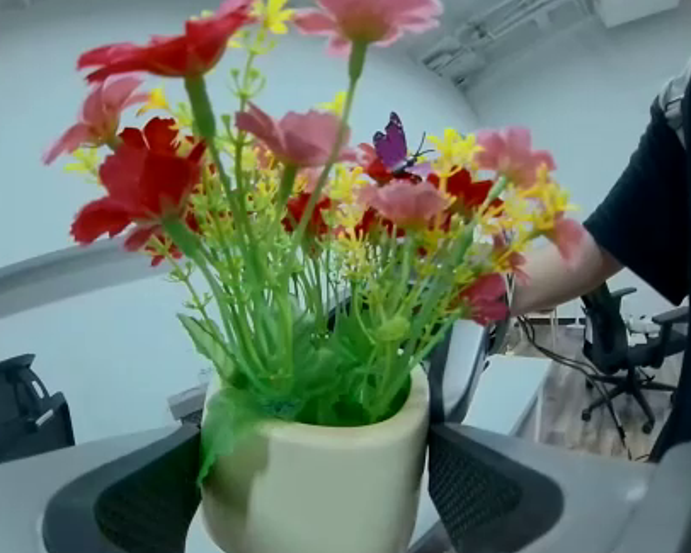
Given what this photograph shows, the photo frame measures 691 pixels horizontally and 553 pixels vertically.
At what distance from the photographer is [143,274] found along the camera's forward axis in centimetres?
88.7

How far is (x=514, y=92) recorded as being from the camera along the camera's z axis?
224.9cm

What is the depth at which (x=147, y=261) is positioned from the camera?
901 millimetres

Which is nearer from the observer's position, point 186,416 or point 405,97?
point 186,416

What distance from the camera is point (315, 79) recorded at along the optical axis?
53.40 inches

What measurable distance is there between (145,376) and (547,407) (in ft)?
7.16

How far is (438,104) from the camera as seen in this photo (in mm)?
2172

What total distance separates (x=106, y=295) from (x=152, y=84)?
3.101ft

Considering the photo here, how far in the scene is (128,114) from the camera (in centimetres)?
76.9

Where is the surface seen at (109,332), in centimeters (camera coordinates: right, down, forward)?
(-92.8, 20.5, 77.0)

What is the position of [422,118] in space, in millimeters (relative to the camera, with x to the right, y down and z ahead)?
(649, -1313, 1959)

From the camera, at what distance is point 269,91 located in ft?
3.83

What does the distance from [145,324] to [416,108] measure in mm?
2352

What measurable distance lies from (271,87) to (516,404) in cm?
165.1

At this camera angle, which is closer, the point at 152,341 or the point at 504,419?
the point at 504,419

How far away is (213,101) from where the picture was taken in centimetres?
99.0

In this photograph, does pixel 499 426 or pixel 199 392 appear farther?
pixel 199 392

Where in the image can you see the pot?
(314,490)
